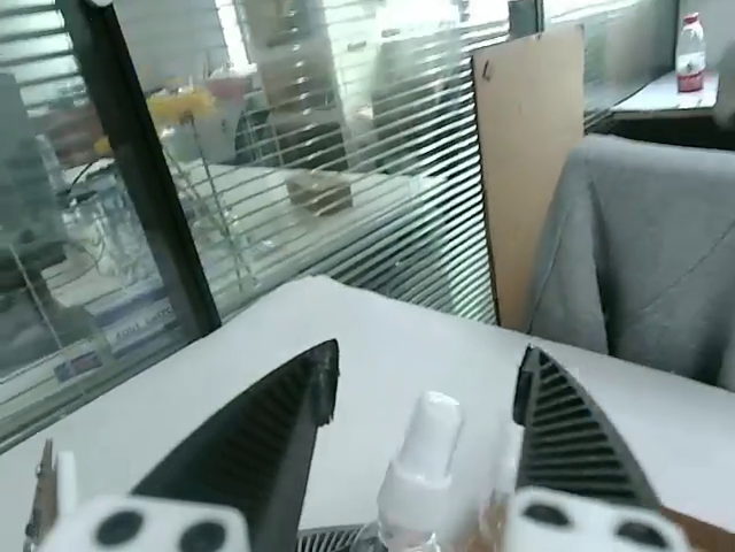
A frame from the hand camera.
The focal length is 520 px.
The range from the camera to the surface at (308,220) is 91.1 cm.
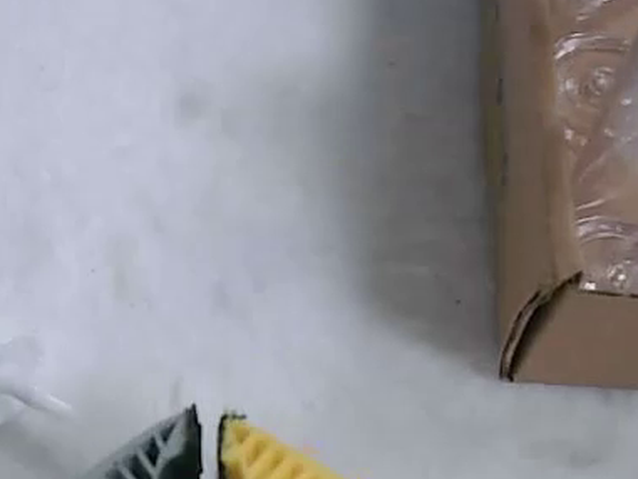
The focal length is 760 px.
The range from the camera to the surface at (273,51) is 19.4 cm.
